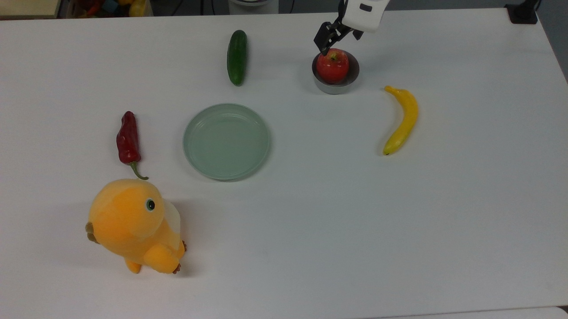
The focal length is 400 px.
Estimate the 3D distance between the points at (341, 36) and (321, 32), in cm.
4.5
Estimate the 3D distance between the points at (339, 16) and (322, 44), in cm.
6.2
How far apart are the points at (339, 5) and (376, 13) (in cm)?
10.9
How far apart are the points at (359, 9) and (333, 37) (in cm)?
14.2
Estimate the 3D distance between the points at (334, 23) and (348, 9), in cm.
10.5
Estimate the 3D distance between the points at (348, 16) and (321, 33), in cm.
12.4
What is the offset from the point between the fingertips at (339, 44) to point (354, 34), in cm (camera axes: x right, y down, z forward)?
3.6, -2.4, 1.0
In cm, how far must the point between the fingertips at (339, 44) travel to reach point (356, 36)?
4.5
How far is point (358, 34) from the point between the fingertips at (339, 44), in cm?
4.8
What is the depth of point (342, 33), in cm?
80.5
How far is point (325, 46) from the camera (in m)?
0.831
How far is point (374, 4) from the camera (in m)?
0.681
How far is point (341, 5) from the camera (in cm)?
75.7
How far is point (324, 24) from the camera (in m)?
0.779
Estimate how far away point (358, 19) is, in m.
0.680
